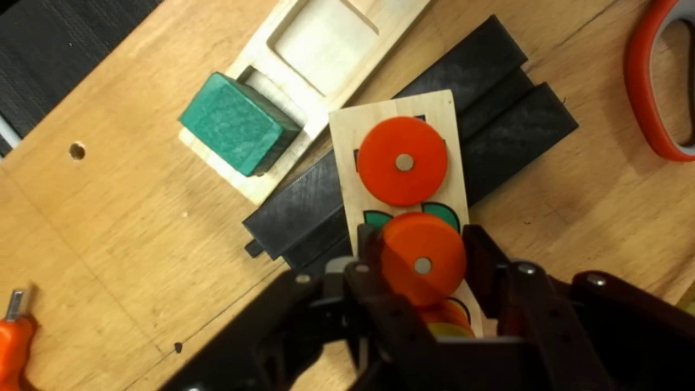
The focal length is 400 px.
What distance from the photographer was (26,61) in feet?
3.790

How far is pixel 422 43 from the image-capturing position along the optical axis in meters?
0.195

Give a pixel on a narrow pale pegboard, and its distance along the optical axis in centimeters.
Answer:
(347, 130), 17.2 centimeters

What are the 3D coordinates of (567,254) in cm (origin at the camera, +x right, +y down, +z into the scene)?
(11.1, 2.9, 20.2)

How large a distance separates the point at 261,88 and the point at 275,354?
0.142 meters

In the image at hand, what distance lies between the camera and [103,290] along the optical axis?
22.7 centimetres

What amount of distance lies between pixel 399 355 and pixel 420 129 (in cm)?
10.0

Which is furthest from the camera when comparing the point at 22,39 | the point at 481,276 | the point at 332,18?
the point at 22,39

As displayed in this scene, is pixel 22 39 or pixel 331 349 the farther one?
pixel 22 39

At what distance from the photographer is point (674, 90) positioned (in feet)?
0.617

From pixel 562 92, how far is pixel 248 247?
0.176 meters

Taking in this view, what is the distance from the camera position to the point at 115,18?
1117mm

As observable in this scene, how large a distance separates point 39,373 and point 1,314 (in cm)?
4.1

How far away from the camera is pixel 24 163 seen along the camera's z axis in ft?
0.726

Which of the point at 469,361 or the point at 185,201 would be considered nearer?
the point at 469,361

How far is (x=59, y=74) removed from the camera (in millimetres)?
1149

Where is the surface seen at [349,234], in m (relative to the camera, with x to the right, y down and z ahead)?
(0.000, 0.017, 0.181)

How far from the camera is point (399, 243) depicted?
0.515 feet
